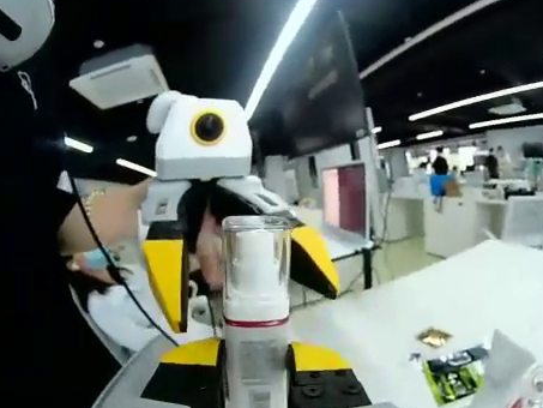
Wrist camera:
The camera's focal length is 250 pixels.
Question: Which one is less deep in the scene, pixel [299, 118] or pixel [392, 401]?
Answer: Pixel [392, 401] is closer.

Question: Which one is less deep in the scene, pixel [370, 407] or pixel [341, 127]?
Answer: Pixel [370, 407] is closer.

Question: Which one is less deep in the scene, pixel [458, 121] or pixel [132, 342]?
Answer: Pixel [132, 342] is closer.

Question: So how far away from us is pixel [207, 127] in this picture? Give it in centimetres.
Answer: It's roughly 18.4 cm from the lens.

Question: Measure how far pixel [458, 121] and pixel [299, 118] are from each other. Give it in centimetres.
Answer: Straight line: 573.2 cm.

